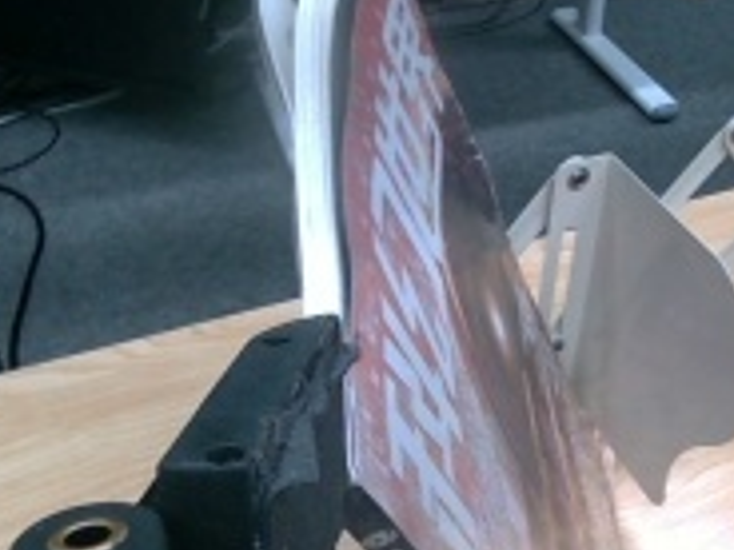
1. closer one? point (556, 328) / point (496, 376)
point (496, 376)
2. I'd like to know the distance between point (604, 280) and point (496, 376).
13.1 centimeters
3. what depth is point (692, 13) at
213.4 centimeters
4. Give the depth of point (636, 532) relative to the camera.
36.6 centimeters
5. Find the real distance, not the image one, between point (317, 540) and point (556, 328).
30.1 centimeters
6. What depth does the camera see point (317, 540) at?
8.6 centimeters
